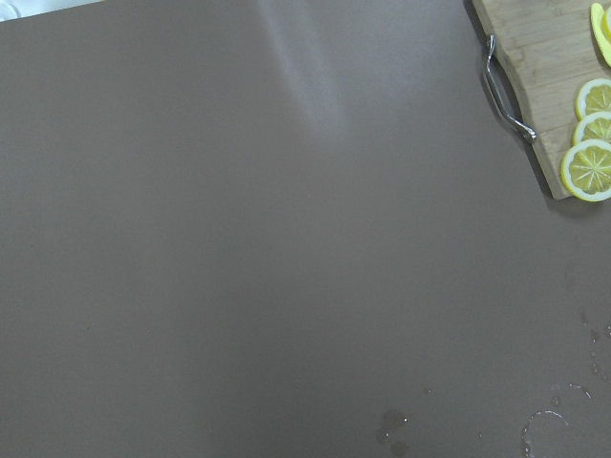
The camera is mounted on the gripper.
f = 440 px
[request] Tell me how far into the scene point (358, 77) sits, measured from the camera. Answer in a sentence.
[reply] The z-distance from the camera to point (358, 77) is 0.442 m.
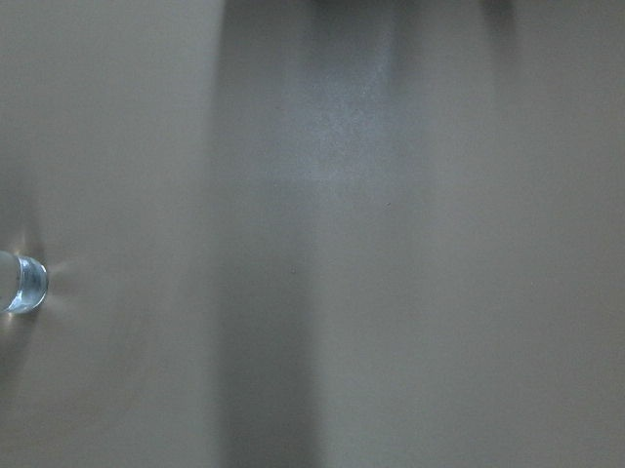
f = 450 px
[request] Tell me how far into the scene point (293, 24) sits, measured from the camera. Answer in a sentence.
[reply] The z-distance from the camera to point (293, 24) is 0.512 m.
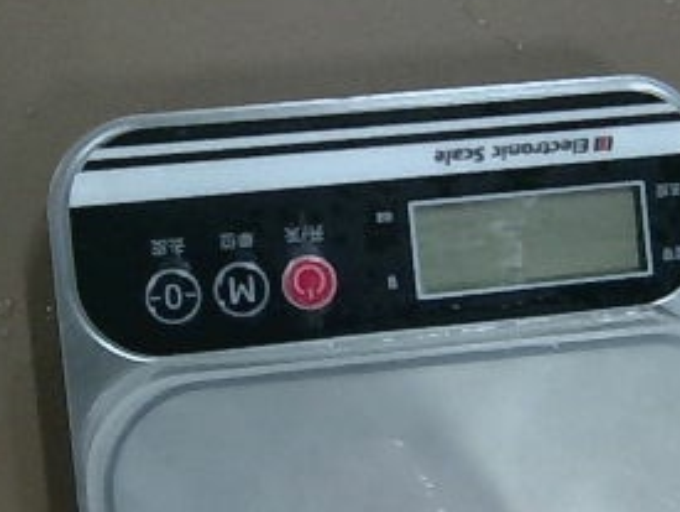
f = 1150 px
[request] Tell me how far into the scene point (490, 100) sits, measured from the camera. Answer in a sentence.
[reply] The z-distance from the camera to point (490, 100) is 0.252 m.
